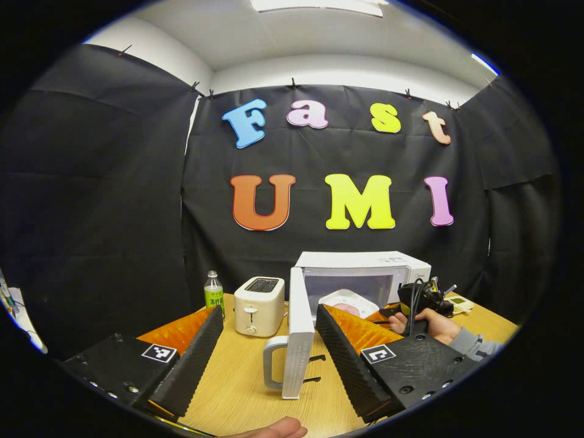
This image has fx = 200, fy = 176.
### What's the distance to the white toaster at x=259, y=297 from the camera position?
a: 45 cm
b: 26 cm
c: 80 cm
a

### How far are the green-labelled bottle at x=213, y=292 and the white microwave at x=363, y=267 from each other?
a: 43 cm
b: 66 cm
a

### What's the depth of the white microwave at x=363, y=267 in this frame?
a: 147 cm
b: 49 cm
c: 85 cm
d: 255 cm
b

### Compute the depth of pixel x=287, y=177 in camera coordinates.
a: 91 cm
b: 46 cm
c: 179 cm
a

